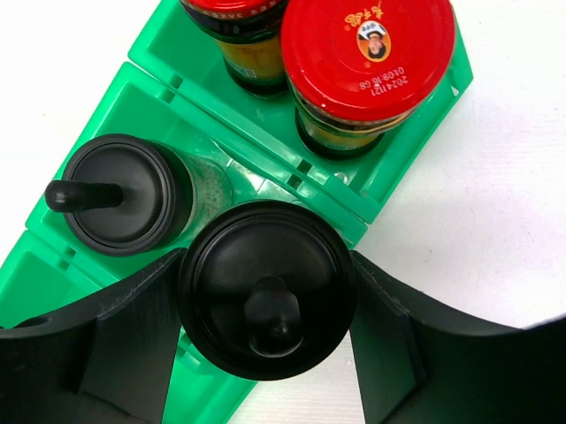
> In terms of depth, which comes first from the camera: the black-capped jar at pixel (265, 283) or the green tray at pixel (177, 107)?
The black-capped jar
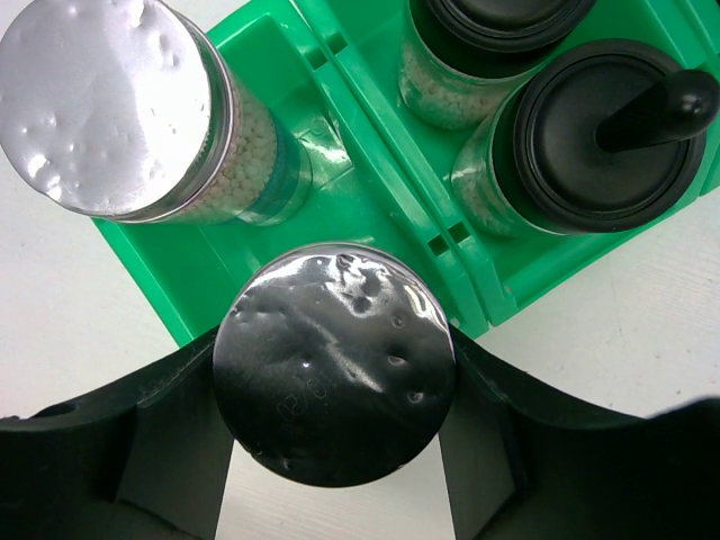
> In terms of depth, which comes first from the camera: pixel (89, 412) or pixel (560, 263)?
Pixel (89, 412)
